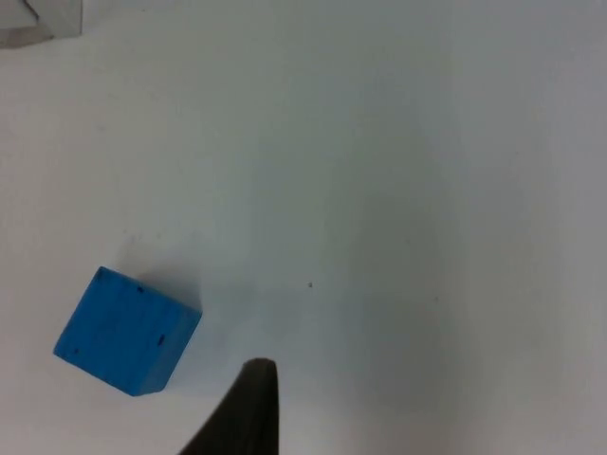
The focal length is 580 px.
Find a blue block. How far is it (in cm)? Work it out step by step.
Position in the image: (127, 334)
Edges: (77, 308), (177, 360)
Size in the image = sqrt((177 - 77)**2 + (360 - 308)**2) = 113 px
Actual size ~ 6.2 cm
Distance = focal length * actual size / size in the image = 580 * 6.2 / 113 = 31.8 cm
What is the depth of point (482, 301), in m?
0.332
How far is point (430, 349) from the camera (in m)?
0.328
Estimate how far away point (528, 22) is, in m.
0.366
